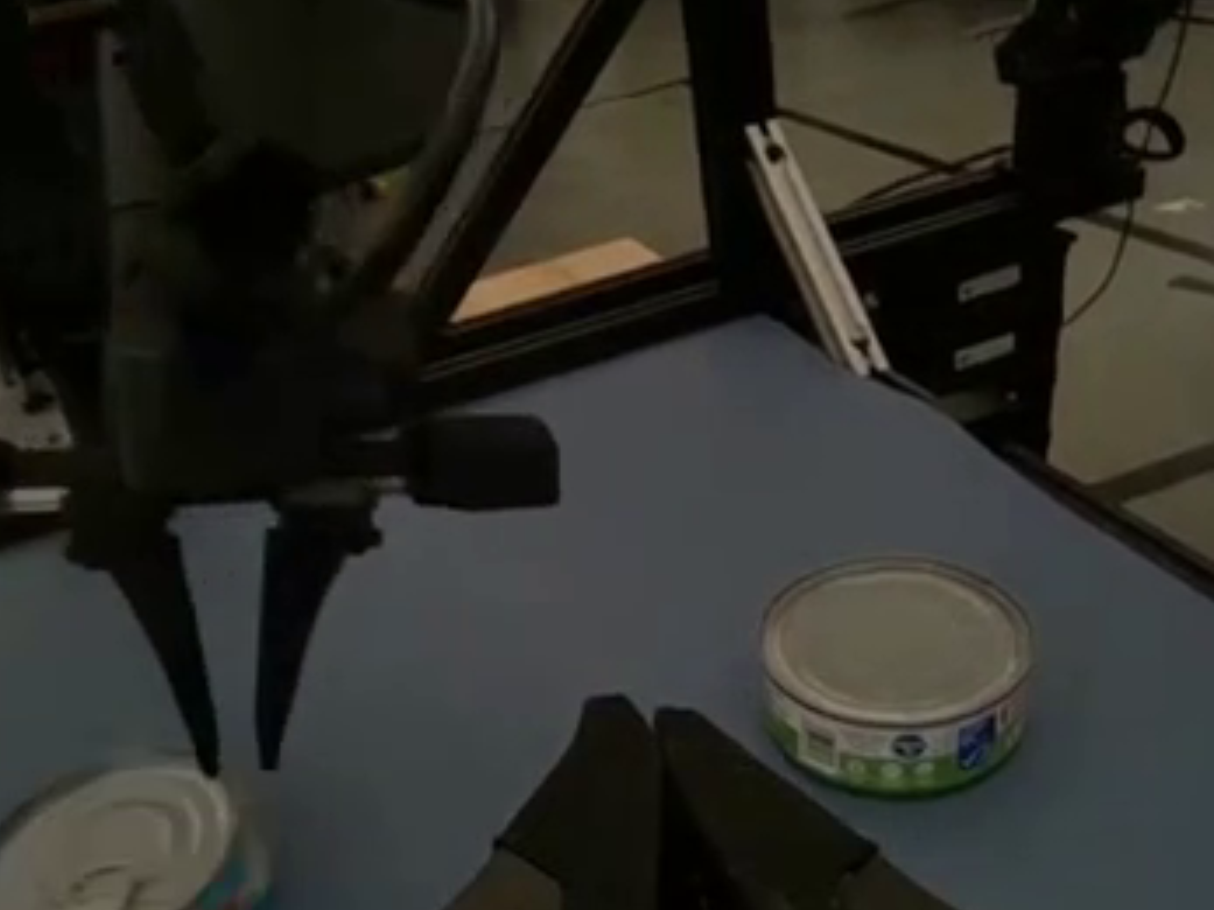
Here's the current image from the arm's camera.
What's the green-labelled tin at x=897, y=642's width?
(1) 48 millimeters
(2) 19 millimeters
(3) 30 millimeters
(4) 77 millimeters
4
Estimate depth: the green-labelled tin at x=897, y=642.
(1) 721 millimeters
(2) 358 millimeters
2
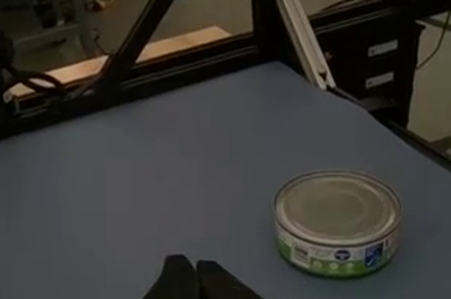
Estimate depth: the green-labelled tin at x=336, y=207.
(1) 763 millimeters
(2) 351 millimeters
2
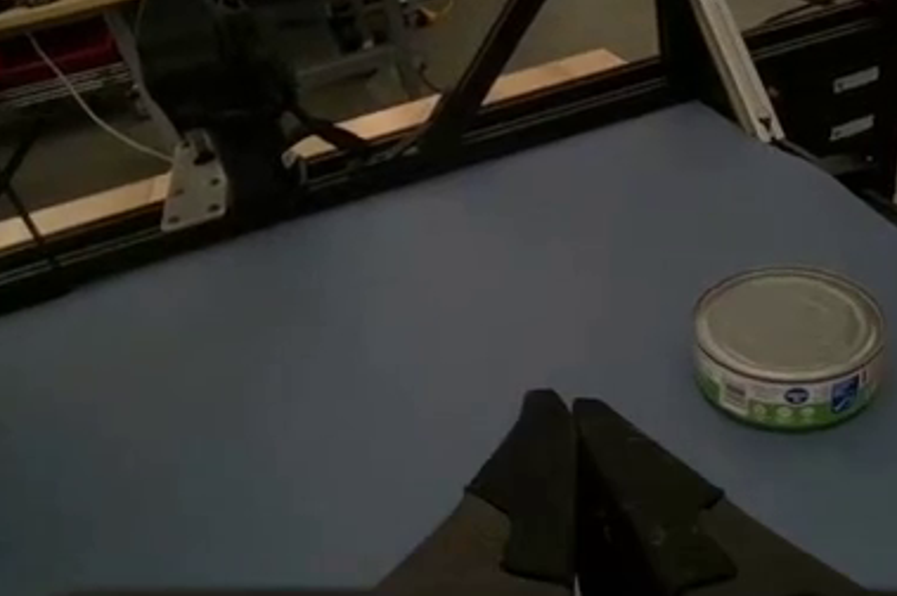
Estimate depth: the green-labelled tin at x=789, y=332.
(1) 183 millimeters
(2) 346 millimeters
(3) 655 millimeters
2
